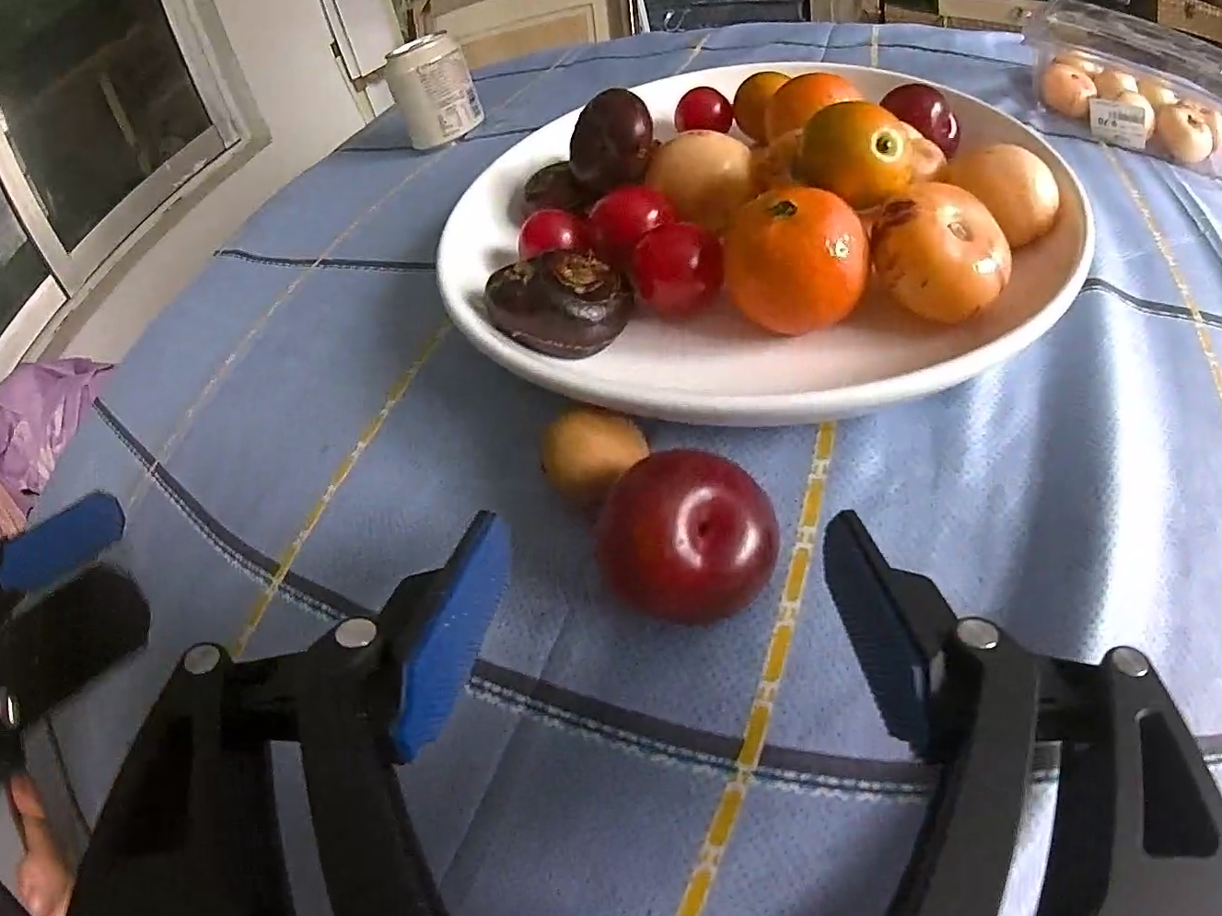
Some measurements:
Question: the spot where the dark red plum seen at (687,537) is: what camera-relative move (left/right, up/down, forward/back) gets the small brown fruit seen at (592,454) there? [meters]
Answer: 0.02 m to the right; 0.01 m down; 0.03 m back

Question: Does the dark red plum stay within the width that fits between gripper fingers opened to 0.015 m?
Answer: No

